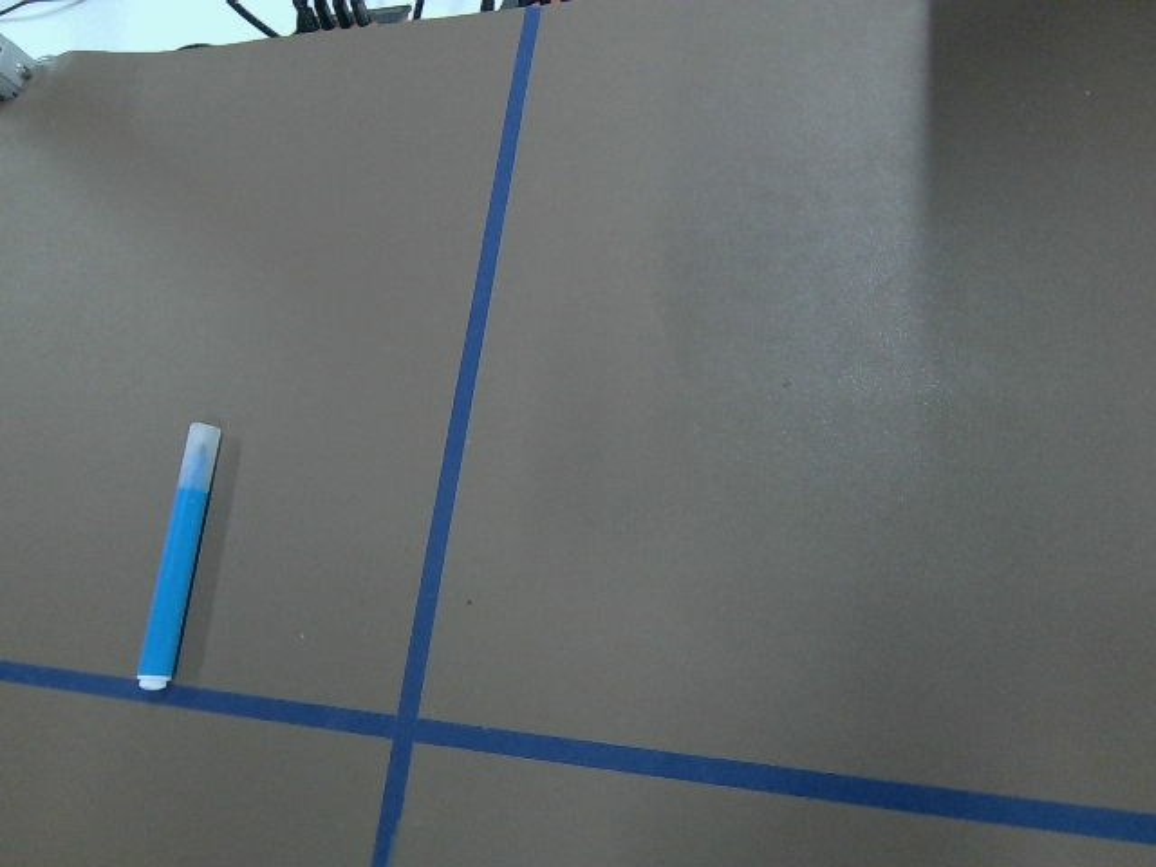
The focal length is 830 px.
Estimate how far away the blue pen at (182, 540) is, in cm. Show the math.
Actual size ≈ 13.3 cm
Opposite edges: (152, 689), (206, 425)
Size in the image = √((206 - 152)² + (689 - 425)²) = 269 px
Distance from the camera = focal length × actual size / size in the image = 830 × 13.3 / 269 = 41.0 cm
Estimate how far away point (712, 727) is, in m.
0.338
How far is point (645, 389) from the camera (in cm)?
39.2
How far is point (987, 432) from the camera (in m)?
0.347
